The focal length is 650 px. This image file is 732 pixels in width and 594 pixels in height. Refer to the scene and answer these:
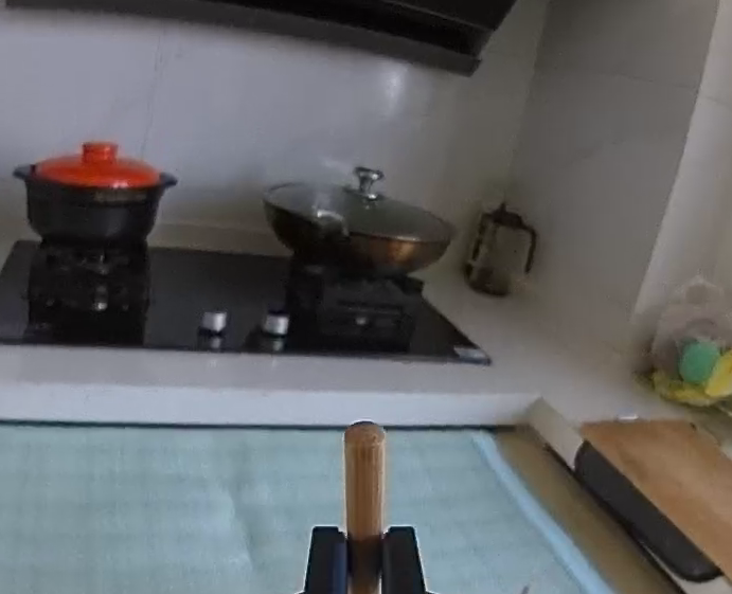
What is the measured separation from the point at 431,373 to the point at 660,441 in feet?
1.104

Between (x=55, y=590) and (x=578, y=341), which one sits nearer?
(x=55, y=590)

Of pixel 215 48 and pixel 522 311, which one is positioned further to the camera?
pixel 522 311

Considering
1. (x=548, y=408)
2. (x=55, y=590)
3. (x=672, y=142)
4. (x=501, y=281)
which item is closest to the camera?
(x=55, y=590)

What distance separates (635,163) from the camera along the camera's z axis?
1.072m

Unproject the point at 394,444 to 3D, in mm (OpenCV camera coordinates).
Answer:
(36, 185, 812)

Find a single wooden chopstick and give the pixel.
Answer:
(363, 485)

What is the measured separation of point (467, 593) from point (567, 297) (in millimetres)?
748

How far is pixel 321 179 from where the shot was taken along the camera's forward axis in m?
1.300

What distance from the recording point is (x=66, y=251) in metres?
0.889

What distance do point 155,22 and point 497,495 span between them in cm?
97.4

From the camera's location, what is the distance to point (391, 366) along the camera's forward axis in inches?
35.64

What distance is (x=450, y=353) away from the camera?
99.6 centimetres

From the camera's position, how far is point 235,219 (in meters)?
1.271

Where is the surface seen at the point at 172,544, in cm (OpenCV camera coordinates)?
(-18.2, 22.8, 56.1)

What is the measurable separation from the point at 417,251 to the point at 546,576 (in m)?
0.530

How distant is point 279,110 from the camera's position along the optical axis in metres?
1.221

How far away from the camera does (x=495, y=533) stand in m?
0.689
